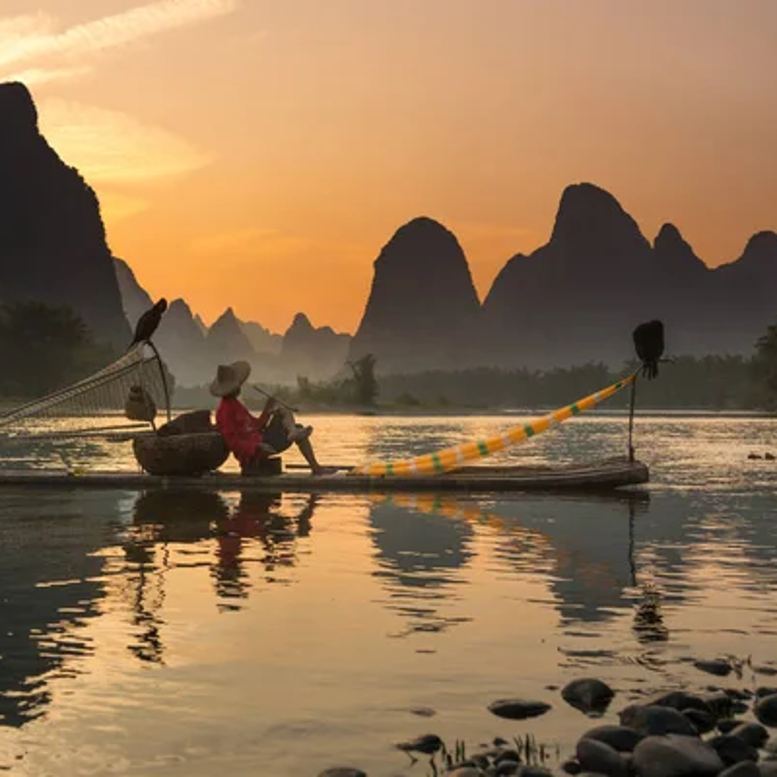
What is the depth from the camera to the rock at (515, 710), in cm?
655.1
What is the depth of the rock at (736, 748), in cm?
575.8
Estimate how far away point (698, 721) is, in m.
6.305
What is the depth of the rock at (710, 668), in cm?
755.9
